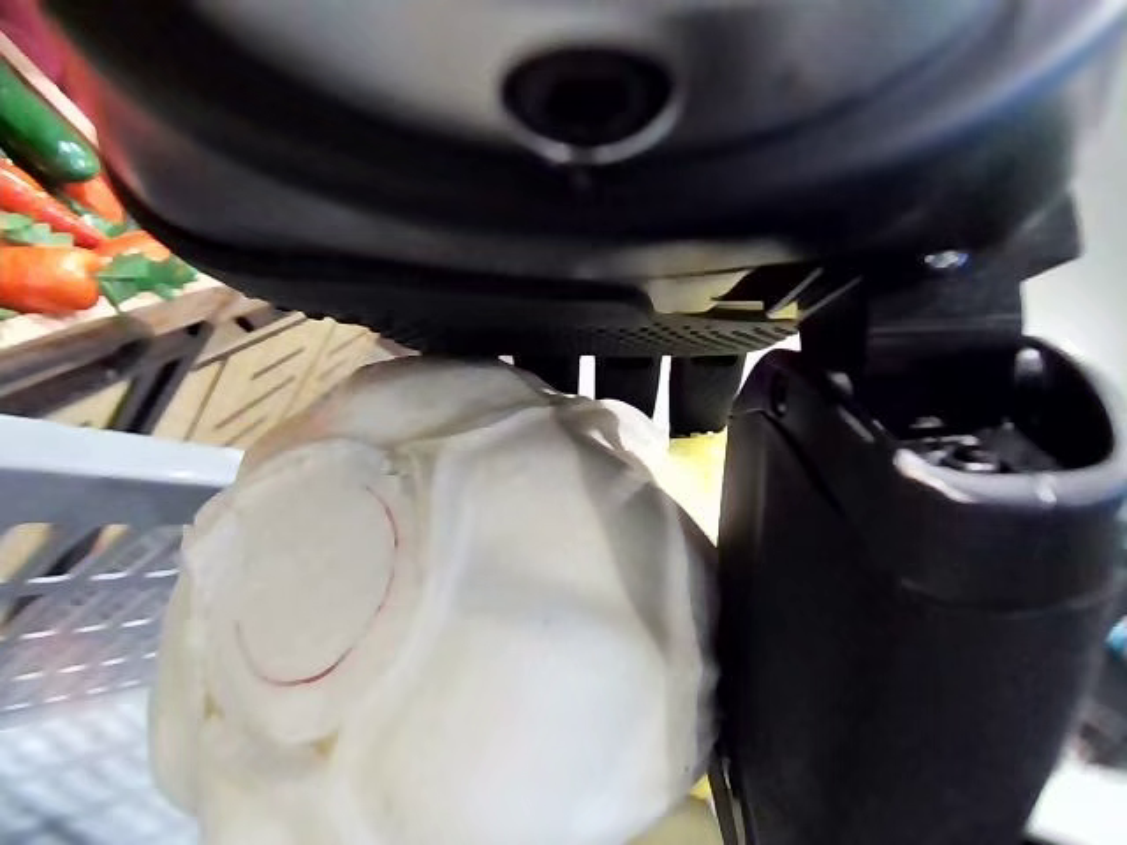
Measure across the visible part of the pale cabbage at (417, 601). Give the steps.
Real size ≈ 7.7 cm
Edge pixels: (169, 601), (712, 601)
Apparent size = 712 - 169 = 543 px
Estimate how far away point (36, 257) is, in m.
0.31
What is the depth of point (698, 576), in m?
0.07
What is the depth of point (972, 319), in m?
0.05
